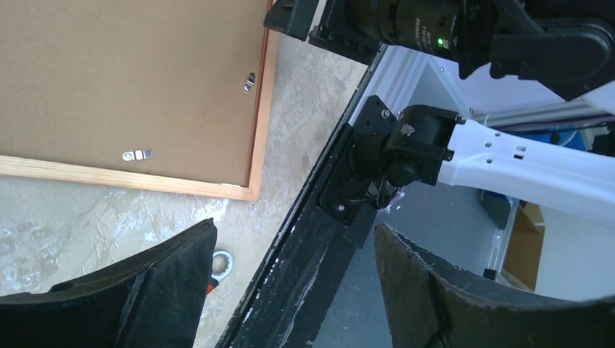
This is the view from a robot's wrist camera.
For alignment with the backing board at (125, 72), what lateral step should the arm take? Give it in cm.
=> left by 16.3
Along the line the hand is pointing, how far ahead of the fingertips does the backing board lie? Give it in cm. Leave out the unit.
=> 17.9
